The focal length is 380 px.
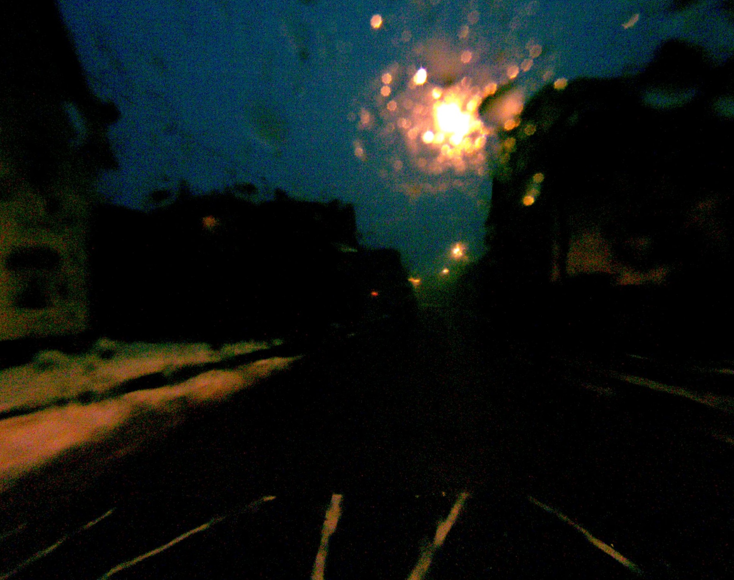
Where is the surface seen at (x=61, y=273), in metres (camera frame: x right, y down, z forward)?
(-7.69, -0.40, 8.70)

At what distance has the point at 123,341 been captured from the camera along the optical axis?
12903mm

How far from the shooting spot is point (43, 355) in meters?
7.98

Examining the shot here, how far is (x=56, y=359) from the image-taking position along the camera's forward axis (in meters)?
8.43

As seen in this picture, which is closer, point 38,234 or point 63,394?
point 63,394

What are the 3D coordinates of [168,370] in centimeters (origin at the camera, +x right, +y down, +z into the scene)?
(-434, 173, 760)

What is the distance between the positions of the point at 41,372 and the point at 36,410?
2.47m

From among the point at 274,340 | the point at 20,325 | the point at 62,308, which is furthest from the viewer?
the point at 274,340

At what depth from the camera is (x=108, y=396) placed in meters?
5.74

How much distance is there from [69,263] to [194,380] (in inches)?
209

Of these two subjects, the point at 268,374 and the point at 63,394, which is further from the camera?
the point at 268,374

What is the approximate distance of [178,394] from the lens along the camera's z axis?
5.85 m

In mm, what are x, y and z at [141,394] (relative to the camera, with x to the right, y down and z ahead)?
(-3913, 1787, 6020)

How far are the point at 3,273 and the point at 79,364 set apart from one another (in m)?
2.33

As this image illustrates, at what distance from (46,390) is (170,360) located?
347 cm

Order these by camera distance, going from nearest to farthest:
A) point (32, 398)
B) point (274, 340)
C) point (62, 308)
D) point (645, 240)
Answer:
point (32, 398), point (62, 308), point (274, 340), point (645, 240)

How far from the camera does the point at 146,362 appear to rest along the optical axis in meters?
8.12

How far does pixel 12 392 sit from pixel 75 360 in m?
4.07

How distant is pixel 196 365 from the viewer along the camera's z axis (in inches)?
337

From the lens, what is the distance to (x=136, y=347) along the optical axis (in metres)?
11.6

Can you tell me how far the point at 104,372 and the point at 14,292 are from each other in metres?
2.73

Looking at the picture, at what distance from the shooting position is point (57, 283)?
337 inches

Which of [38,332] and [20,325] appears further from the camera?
[38,332]
